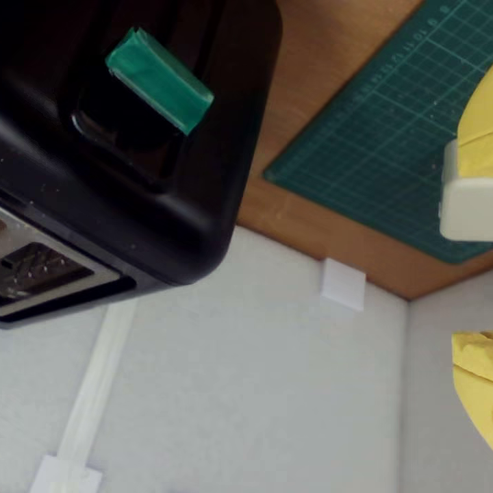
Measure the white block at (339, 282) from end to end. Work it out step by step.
Actual size ≈ 8.5 cm
Edge pixels: (321, 275), (364, 293)
Apparent size = √((364 - 321)² + (293 - 275)²) = 47 px
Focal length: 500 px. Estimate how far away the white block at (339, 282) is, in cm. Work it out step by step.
Depth = focal length × actual size / apparent size = 500 × 8.5 / 47 = 90.4 cm
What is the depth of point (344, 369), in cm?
82.9
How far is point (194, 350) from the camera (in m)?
0.754
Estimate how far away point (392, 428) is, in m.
0.821
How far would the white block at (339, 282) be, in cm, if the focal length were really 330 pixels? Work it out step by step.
Depth = focal length × actual size / apparent size = 330 × 8.5 / 47 = 59.7 cm
